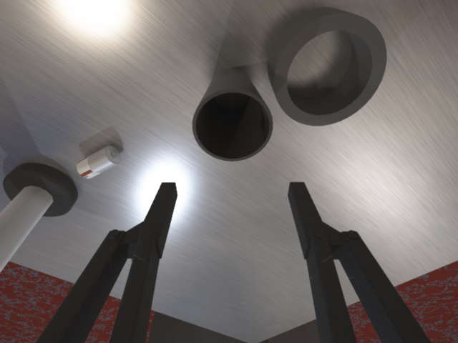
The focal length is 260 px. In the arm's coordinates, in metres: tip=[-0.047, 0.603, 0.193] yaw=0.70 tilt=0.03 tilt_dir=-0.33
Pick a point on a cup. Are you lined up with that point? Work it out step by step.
Cup: pixel (232, 118)
Going straight down, the gripper lands at: (230, 89)
Offset right in the picture ≈ 0.002 m
Offset up in the picture ≈ -0.024 m
Picture right, in the arm's axes = (cos(yaw), sin(yaw)) = (cos(0.70), sin(0.70)) = (0.765, 0.644)
Picture up, in the arm's axes = (-sin(yaw), cos(yaw)) = (-0.644, 0.765)
Move = offset right × picture right + offset up × picture up = 0.002 × (0.765, 0.644) + (-0.024) × (-0.644, 0.765) = (0.017, -0.017) m
Target = tip + move = (-0.047, 0.603) + (0.017, -0.017) = (-0.030, 0.586) m
Distance to move = √(0.017² + (-0.017)²) = 0.024 m
Lined up (within 0.02 m)? 0.024 ≥ 0.02, so no
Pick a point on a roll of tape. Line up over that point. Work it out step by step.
Roll of tape: pixel (353, 81)
Going straight down, the gripper lands at: (230, 89)
Offset right in the picture ≈ 0.125 m
Offset up in the picture ≈ 0.015 m
Picture right, in the arm's axes = (cos(yaw), sin(yaw)) = (cos(0.70), sin(0.70)) = (0.765, 0.644)
Picture up, in the arm's axes = (-sin(yaw), cos(yaw)) = (-0.644, 0.765)
Move = offset right × picture right + offset up × picture up = 0.125 × (0.765, 0.644) + 0.015 × (-0.644, 0.765) = (0.086, 0.092) m
Target = tip + move = (-0.047, 0.603) + (0.086, 0.092) = (0.039, 0.695) m
Distance to move = √(0.086² + 0.092²) = 0.126 m
Lined up to begin with (within 0.02 m)? 0.126 ≥ 0.02, so no
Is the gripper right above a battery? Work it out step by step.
Battery: pixel (99, 162)
Going straight down, the gripper lands at: (230, 89)
Offset right in the picture ≈ -0.164 m
Offset up in the picture ≈ -0.083 m
Picture right, in the arm's axes = (cos(yaw), sin(yaw)) = (cos(0.70), sin(0.70)) = (0.765, 0.644)
Picture up, in the arm's axes = (-sin(yaw), cos(yaw)) = (-0.644, 0.765)
Move = offset right × picture right + offset up × picture up = -0.164 × (0.765, 0.644) + (-0.083) × (-0.644, 0.765) = (-0.072, -0.169) m
Target = tip + move = (-0.047, 0.603) + (-0.072, -0.169) = (-0.119, 0.434) m
Distance to move = √((-0.072)² + (-0.169)²) = 0.184 m
Lined up (within 0.02 m)? 0.184 ≥ 0.02, so no
